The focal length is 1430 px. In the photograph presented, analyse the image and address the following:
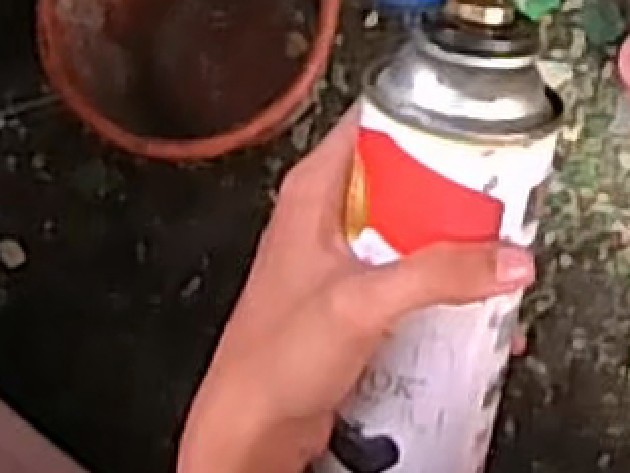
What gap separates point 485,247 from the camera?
456mm

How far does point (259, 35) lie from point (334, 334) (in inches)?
42.06

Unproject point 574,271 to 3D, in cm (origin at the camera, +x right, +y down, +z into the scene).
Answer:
(25.5, 3.5, 139.6)

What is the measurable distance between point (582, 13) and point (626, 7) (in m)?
0.04

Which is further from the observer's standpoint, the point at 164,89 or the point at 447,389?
the point at 164,89

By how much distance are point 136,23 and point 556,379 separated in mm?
545

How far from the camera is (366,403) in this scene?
0.49 m

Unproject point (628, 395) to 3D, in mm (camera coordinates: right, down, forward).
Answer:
(304, 154, 1375)

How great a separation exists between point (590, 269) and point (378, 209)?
0.96m

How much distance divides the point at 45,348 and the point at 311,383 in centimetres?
103.6

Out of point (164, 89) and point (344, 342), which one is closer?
point (344, 342)

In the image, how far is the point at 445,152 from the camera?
447 millimetres

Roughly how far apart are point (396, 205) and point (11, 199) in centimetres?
110.1

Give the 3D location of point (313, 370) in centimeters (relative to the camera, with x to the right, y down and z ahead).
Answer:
(0.0, 4.4, 46.4)

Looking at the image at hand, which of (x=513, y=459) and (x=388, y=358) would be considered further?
(x=513, y=459)

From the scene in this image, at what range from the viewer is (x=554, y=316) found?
4.581ft

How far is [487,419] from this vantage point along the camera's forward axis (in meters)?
0.51

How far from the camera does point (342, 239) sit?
1.589 feet

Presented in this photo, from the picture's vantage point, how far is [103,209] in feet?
4.78

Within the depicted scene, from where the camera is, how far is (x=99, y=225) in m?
1.46

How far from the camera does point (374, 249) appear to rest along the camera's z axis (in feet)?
1.55
